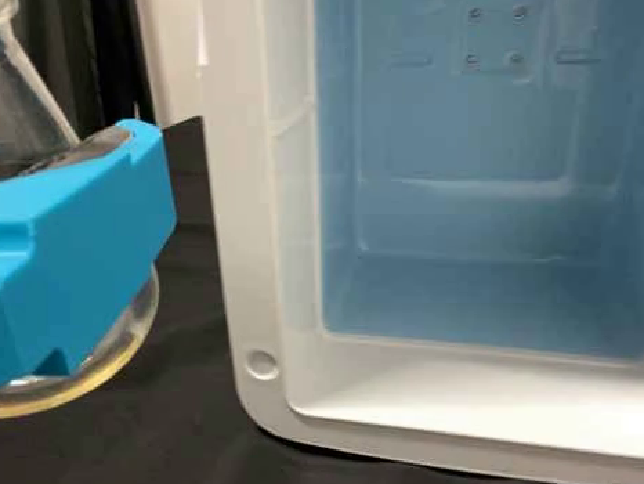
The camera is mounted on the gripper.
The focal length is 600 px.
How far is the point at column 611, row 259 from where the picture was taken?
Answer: 45.3 cm
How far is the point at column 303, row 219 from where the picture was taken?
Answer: 34.5 cm
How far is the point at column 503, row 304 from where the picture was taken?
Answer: 43.0 cm
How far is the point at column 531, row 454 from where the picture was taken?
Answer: 31.3 cm
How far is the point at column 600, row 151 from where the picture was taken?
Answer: 44.3 cm
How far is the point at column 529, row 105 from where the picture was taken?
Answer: 43.9 cm
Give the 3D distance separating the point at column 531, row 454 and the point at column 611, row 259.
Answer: 20.0 cm
